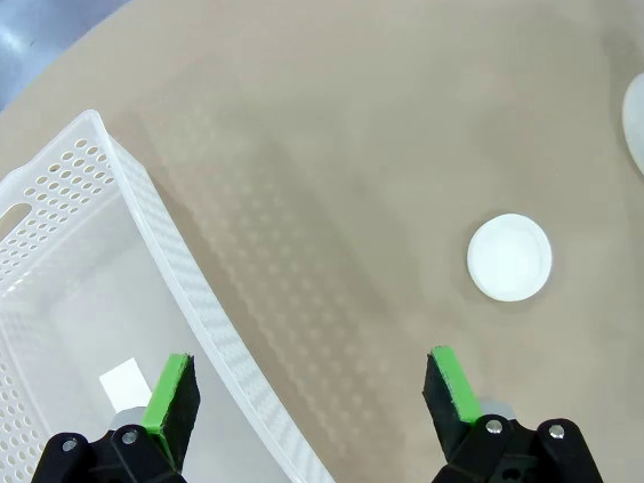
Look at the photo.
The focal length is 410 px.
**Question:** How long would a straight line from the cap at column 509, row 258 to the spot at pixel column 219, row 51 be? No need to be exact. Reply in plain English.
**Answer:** About 25 centimetres, straight-line.

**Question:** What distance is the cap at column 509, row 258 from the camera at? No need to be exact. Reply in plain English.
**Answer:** Estimated at 24 centimetres.

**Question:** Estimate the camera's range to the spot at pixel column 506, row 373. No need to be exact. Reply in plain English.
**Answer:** About 24 centimetres from the camera.

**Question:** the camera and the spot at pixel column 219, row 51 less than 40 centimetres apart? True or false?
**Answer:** True.

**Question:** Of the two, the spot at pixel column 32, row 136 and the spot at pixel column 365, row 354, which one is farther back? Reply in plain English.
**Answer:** The spot at pixel column 32, row 136 is deeper.

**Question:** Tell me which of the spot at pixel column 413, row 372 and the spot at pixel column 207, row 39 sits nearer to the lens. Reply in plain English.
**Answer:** Looks like the spot at pixel column 413, row 372.

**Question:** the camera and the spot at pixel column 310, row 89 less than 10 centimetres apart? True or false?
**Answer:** False.

